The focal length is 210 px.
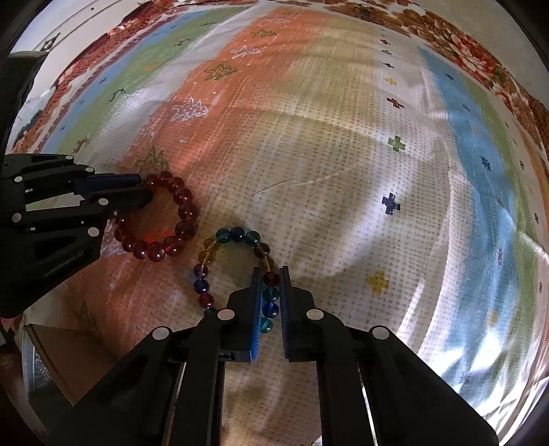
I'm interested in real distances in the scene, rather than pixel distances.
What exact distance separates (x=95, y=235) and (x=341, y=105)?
0.662 feet

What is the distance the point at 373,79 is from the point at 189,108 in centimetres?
19.9

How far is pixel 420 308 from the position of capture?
0.105 metres

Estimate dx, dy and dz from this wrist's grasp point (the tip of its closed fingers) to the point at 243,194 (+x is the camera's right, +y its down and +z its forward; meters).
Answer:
(-0.021, -0.056, 0.007)

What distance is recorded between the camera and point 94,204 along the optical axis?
90 mm

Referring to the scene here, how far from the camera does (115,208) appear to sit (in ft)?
0.344

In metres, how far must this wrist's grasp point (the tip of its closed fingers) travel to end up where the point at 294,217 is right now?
0.043

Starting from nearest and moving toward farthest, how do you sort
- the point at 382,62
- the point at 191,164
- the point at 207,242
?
the point at 207,242 → the point at 191,164 → the point at 382,62

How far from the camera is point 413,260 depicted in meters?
0.115

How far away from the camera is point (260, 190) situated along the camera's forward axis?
0.448 ft

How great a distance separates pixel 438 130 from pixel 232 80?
221 millimetres

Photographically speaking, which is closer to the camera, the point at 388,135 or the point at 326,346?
the point at 326,346

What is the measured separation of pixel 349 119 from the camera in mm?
152

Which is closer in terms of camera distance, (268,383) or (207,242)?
(268,383)

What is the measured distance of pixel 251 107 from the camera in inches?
6.38

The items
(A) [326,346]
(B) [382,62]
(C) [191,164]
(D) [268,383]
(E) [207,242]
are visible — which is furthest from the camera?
(B) [382,62]

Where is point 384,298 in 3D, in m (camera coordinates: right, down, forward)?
(0.067, 0.044, 0.109)

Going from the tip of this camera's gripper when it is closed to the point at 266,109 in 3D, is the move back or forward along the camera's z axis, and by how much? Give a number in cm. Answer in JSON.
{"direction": "forward", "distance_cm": 3.1}

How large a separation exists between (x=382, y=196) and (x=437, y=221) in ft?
0.165

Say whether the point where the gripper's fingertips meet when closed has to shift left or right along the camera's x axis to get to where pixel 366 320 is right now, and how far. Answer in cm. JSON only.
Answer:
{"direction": "right", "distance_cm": 5.3}

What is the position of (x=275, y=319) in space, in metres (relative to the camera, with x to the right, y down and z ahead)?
(0.001, 0.053, 0.111)

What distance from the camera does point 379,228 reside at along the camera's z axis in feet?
0.405

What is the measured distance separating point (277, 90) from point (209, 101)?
0.213 feet

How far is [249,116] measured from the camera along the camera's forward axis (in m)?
0.158

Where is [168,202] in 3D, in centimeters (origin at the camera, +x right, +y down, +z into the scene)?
(-7.6, -1.6, 13.9)

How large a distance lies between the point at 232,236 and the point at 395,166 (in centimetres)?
12.8

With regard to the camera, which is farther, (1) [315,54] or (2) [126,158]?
(1) [315,54]
